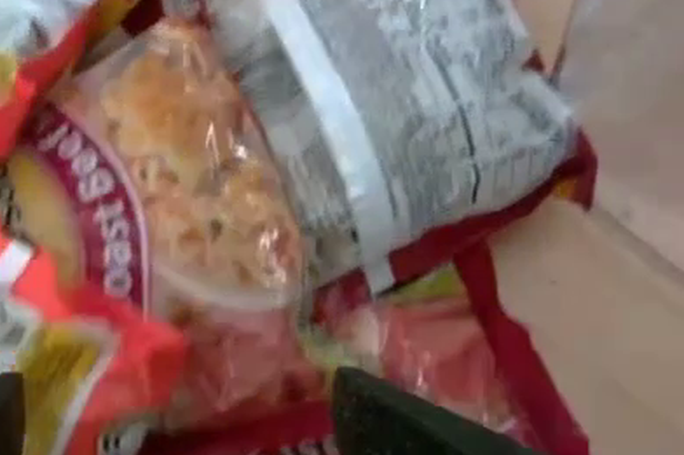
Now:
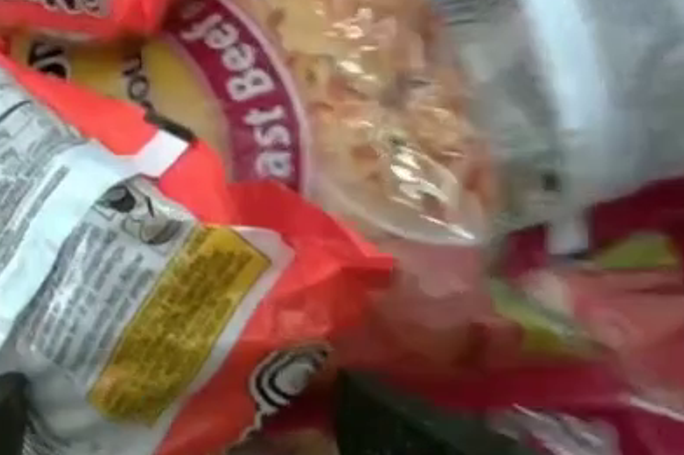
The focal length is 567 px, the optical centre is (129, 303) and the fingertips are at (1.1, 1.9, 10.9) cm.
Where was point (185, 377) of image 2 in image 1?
[47, 450]
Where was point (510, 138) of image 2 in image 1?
[316, 205]
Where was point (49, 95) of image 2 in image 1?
out of view
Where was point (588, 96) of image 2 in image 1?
[366, 169]
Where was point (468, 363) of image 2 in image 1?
[291, 400]
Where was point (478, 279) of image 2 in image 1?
[286, 333]
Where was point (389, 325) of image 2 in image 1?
[221, 379]
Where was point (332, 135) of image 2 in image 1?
[163, 224]
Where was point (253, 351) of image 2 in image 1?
[97, 422]
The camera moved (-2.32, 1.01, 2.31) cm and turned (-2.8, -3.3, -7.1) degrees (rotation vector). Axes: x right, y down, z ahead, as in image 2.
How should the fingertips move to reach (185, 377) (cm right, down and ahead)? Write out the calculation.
Same point in image 1: (47, 450)
Lens distortion: small
Corrected for the turn = (47, 450) rotated by (2.8, 3.3, 7.1) degrees = (65, 411)
Disparity in x = 65 − 185 = -120 px
Pixels from centre = 65 − 129 = -64 px
Depth = (focal length × move right − pixels from centre × move ahead) ÷ disparity = (567 × (-2.32) − (-64) × 2.31) ÷ (-120) = (-1315.44 − (-147.84)) ÷ (-120) = -1167.6 ÷ (-120) = 9.7 cm
Right of the camera = (x − centre x) × depth ÷ focal length = (185 − 129) × 9.7 ÷ 567 = 1.0 cm
Down from the camera = (y − centre y) × depth ÷ focal length = (377 − 303) × 9.7 ÷ 567 = 1.3 cm
Offset = (right, down, depth) − fingertips = (1.0, 1.3, 9.7) − (1.1, 1.9, 10.9) = (-0.1, -0.6, -1.2) cm
Between the fingers? yes
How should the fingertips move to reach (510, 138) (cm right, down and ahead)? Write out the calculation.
Same point in image 1: (316, 205)
Lens distortion: small
Corrected for the turn = (316, 205) rotated by (2.8, 3.3, 7.1) degrees = (368, 201)
Disparity in x = 368 − 510 = -142 px
Pixels from centre = 368 − 129 = 239 px
Depth = (focal length × move right − pixels from centre × move ahead) ÷ disparity = (567 × (-2.32) − 239 × 2.31) ÷ (-142) = (-1315.44 − 552.09) ÷ (-142) = -1867.53 ÷ (-142) = 13.2 cm
Right of the camera = (x − centre x) × depth ÷ focal length = (510 − 129) × 13.2 ÷ 567 = 8.9 cm
Down from the camera = (y − centre y) × depth ÷ focal length = (138 − 303) × 13.2 ÷ 567 = -3.8 cm
Offset = (right, down, depth) − fingertips = (8.9, -3.8, 13.2) − (1.1, 1.9, 10.9) = (7.8, -5.7, 2.3) cm
Between the fingers? no
